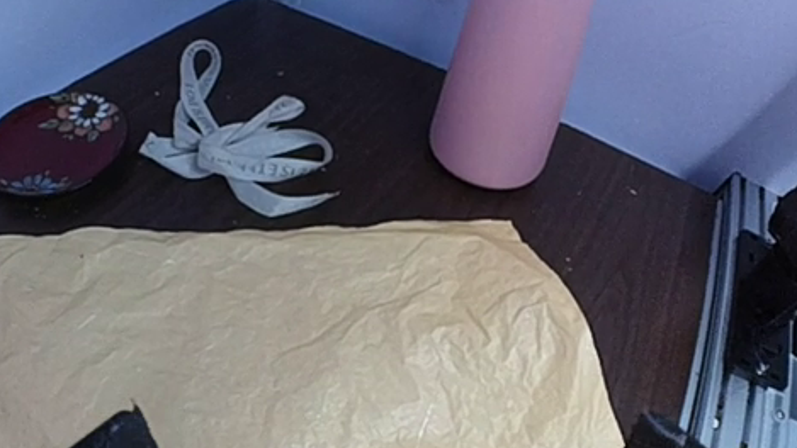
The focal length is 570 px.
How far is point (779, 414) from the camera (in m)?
0.380
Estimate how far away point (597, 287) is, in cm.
47.8
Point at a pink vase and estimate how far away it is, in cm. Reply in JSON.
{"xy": [525, 26], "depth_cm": 44.3}
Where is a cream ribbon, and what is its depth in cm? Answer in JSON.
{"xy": [242, 153], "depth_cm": 52.2}
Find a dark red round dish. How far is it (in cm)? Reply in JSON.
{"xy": [56, 141], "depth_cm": 51.0}
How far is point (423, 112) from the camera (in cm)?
63.9
